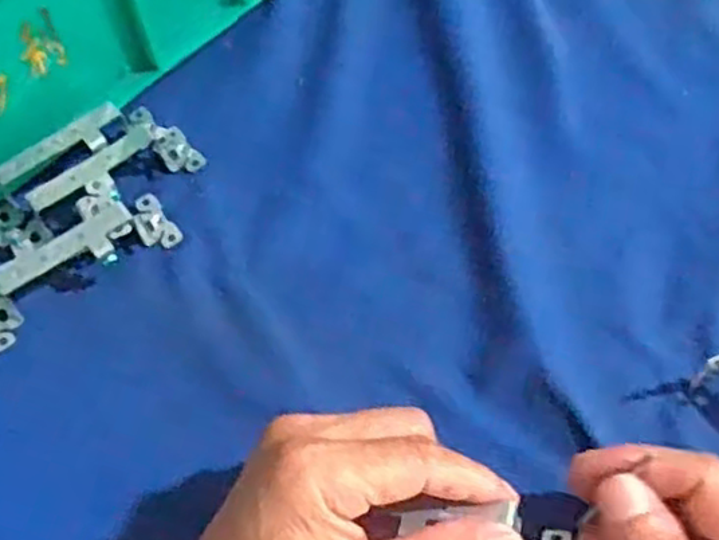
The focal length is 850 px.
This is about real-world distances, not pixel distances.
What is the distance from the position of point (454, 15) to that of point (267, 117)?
0.124 metres

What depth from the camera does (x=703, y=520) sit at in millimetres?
298

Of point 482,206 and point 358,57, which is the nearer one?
point 482,206

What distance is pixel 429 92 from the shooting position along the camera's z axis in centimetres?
46.9

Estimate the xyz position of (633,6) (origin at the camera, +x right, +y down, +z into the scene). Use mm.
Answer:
(158, -152, 498)

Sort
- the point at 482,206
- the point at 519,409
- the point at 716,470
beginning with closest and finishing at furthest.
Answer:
1. the point at 716,470
2. the point at 519,409
3. the point at 482,206

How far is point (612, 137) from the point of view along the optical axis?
458 millimetres

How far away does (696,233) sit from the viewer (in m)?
0.431

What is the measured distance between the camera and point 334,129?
464 mm

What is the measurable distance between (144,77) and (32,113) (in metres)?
0.066

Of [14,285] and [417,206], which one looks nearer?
[14,285]

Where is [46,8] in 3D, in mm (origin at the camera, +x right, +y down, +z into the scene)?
(-148, -124, 399)

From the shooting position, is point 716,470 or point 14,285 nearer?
point 716,470

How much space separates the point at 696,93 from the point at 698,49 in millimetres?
31

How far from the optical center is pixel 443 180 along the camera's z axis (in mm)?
444

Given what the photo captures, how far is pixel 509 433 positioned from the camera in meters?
0.380

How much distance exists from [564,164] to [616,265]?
0.062 metres

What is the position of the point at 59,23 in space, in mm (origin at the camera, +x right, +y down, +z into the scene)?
(-146, -120, 412)

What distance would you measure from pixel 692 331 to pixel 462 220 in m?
0.121

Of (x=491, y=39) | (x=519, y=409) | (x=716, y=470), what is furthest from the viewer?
(x=491, y=39)

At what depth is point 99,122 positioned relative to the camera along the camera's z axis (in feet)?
1.422

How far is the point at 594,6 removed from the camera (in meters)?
0.497

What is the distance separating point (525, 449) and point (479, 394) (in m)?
0.032
